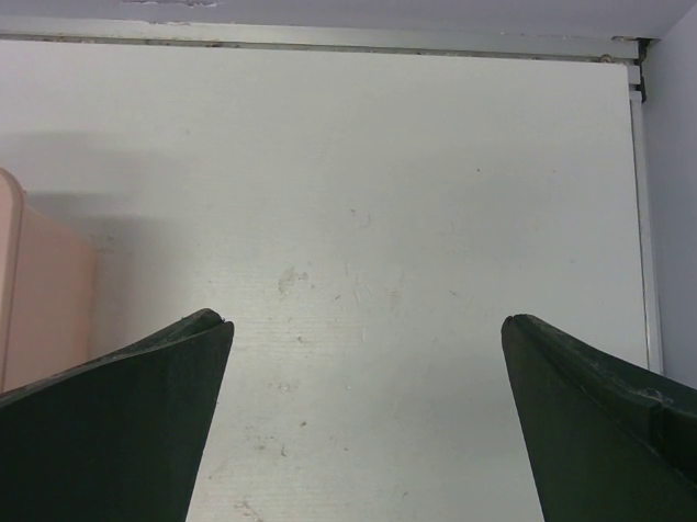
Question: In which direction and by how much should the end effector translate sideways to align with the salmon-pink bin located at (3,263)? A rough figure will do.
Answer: Something like 23 cm to the left.

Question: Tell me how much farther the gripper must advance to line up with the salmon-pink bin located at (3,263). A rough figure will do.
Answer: Something like 11 cm.

